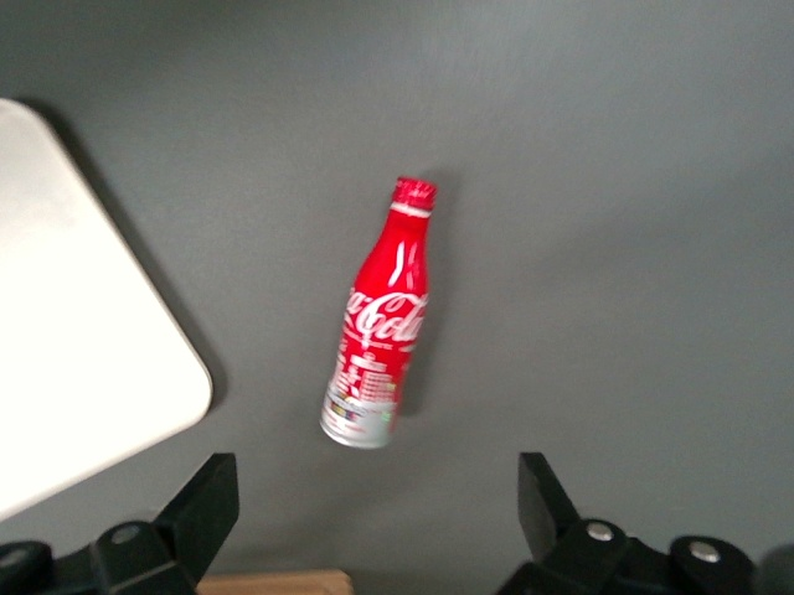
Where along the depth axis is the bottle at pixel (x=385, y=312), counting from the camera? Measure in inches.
11.8 inches.
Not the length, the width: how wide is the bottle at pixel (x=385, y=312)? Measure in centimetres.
4.9 centimetres.
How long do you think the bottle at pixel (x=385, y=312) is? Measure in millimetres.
185 millimetres.
